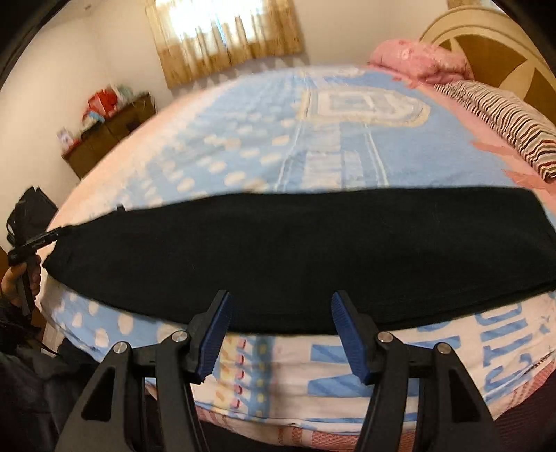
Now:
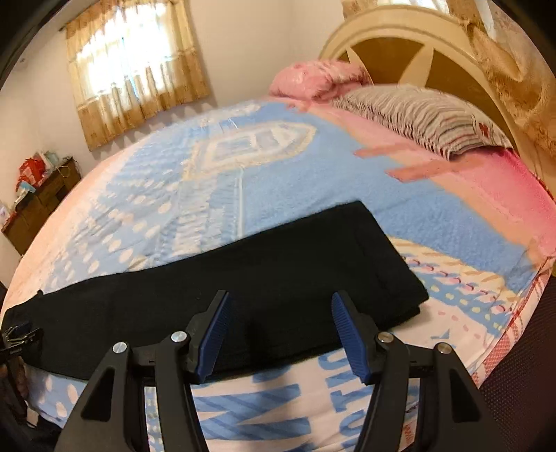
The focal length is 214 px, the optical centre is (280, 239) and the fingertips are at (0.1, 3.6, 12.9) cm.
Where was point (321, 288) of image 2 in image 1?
[483, 254]
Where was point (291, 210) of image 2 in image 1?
[433, 174]
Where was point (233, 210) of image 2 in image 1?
[370, 158]
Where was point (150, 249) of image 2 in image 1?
[273, 175]
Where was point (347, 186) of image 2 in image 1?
[474, 170]
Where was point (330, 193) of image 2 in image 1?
[463, 172]
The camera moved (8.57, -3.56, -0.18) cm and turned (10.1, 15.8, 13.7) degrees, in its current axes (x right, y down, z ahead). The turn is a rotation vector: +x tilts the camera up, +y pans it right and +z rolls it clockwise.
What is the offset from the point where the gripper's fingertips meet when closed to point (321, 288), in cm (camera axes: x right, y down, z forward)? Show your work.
Same point in image 1: (483, 254)
Lens distortion: too large to triangulate
Estimated depth ≈ 14.2 cm
Right of the camera ≈ 2.8 cm
Down from the camera ≈ 3.4 cm
From the fingertips = (right, down, depth) - fingertips = (2.8, 3.4, 14.2) - (0.1, 3.6, 12.9) = (2.7, -0.2, 1.3) cm
If I closed now, would that point be between the fingertips? maybe
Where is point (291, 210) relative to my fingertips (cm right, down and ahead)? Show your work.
Same point in image 1: (433, 174)
Lens distortion: too large to triangulate
Estimated depth ≈ 25.2 cm
Right of the camera = (x - centre x) * depth / focal length = (291 - 280) * 25.2 / 214 = 1.3 cm
Down from the camera = (y - centre y) * depth / focal length = (210 - 239) * 25.2 / 214 = -3.4 cm
From the fingertips = (right, down, depth) - fingertips = (1.3, -3.4, 25.2) - (0.1, 3.6, 12.9) = (1.2, -7.0, 12.3) cm
If I closed now, would that point be between the fingertips? no
